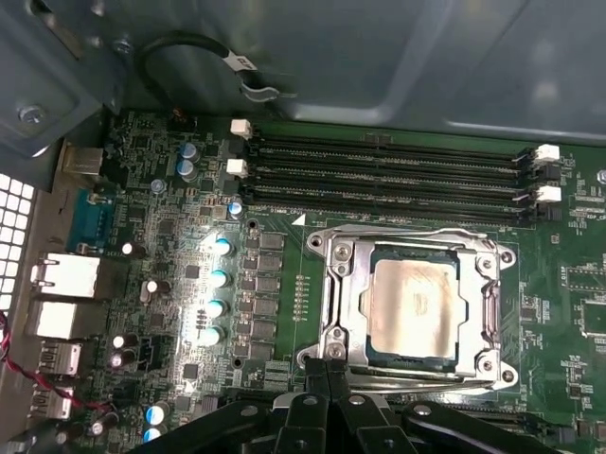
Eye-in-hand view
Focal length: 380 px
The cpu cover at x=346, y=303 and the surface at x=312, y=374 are 4.0 centimeters apart.
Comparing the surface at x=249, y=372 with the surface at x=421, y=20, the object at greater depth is the surface at x=249, y=372.
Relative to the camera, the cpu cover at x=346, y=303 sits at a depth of 17.4 centimeters.
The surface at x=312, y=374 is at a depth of 14.5 centimeters.
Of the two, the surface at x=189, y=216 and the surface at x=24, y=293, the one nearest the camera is the surface at x=24, y=293.
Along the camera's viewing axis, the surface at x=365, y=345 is 17.0 centimeters out.
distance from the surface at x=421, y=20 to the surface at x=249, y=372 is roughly 15.9 centimeters
